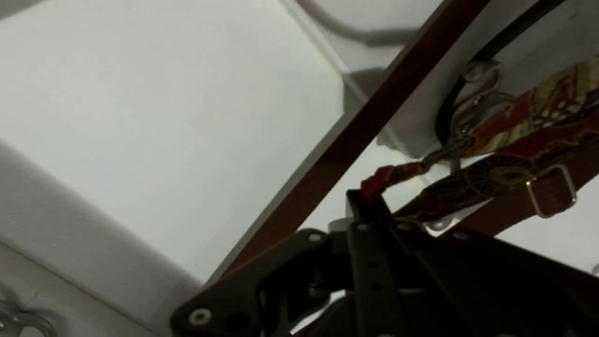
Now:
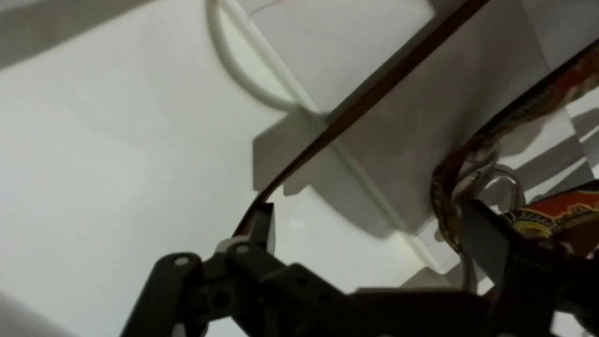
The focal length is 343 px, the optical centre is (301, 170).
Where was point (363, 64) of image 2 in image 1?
out of view
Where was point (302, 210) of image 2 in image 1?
[307, 128]
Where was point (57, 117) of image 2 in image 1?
[95, 35]
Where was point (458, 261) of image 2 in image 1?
hidden
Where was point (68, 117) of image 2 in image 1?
[103, 36]
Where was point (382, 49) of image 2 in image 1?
out of view
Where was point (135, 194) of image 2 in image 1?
[161, 107]
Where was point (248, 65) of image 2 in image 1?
out of view
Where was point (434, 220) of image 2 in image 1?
[436, 142]
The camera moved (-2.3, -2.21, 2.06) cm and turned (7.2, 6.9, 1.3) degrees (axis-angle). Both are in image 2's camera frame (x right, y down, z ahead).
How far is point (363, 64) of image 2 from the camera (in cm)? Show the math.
In image 1: out of view, so can't triangulate
Depth by eye ~ 18.1 cm
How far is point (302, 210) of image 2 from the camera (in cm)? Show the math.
In image 1: (307, 128)
Lens distortion: small
Corrected for the turn = (307, 128) rotated by (-7.2, -6.9, -1.3) degrees = (265, 172)
Disparity in y = 172 - 210 = -38 px
Pixels from centre = 172 - 170 = 2 px
Depth = (focal length * move down - pixels from centre * move ahead) / disparity = (343 * (-2.21) - 2 * 2.06) / (-38) = (-758.03 - 4.12) / (-38) = -762.15 / (-38) = 20.1 cm
